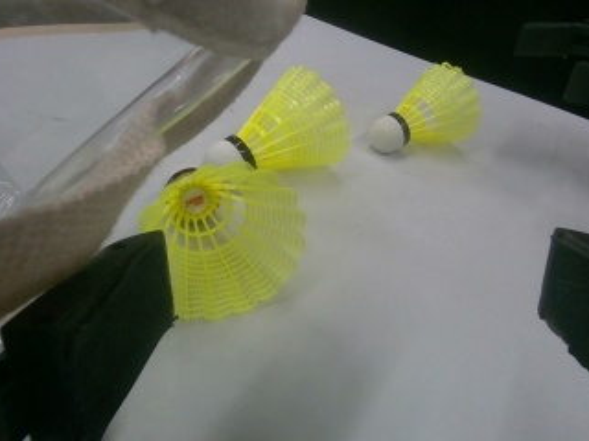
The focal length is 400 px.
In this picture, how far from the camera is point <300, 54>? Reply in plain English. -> The depth is 17.9 in.
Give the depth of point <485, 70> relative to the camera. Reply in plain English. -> 23.2 in.
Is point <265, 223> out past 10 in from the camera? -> No.
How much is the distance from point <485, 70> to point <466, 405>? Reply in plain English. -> I get 22.8 in.
